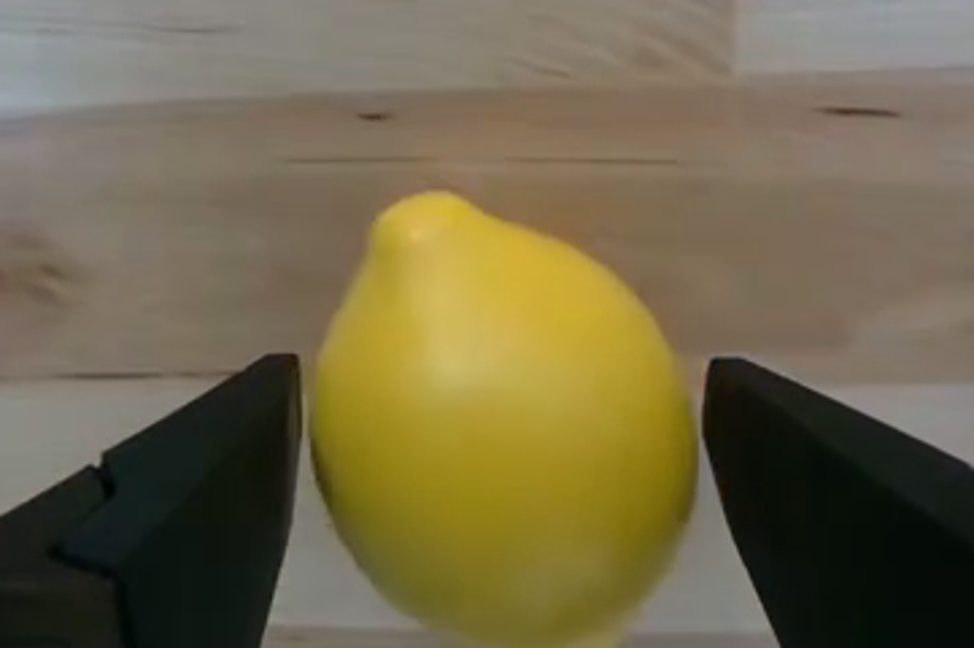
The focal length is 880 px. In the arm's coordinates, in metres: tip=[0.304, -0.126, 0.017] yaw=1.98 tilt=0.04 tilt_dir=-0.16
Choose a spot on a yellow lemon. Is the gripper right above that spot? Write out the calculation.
Yellow lemon: pixel (500, 425)
Spot straight below the gripper: (506, 393)
Error right in the picture: about -0.002 m
Error up in the picture: about 0.001 m
Picture right, in the arm's axes = (cos(yaw), sin(yaw)) = (cos(1.98), sin(1.98)) = (-0.398, 0.917)
Picture up, in the arm's axes = (-sin(yaw), cos(yaw)) = (-0.917, -0.398)
Move = error right * picture right + error up * picture up = -0.002 * (-0.398, 0.917) + 0.001 * (-0.917, -0.398) = (0.000, -0.002) m
New position = tip + move = (0.304, -0.126) + (0.000, -0.002) = (0.304, -0.128) m
Length of the move = sqrt(0.000^2 + (-0.002)^2) = 0.002 m
Lined up (within 0.02 m)? 0.002 < 0.02, so yes
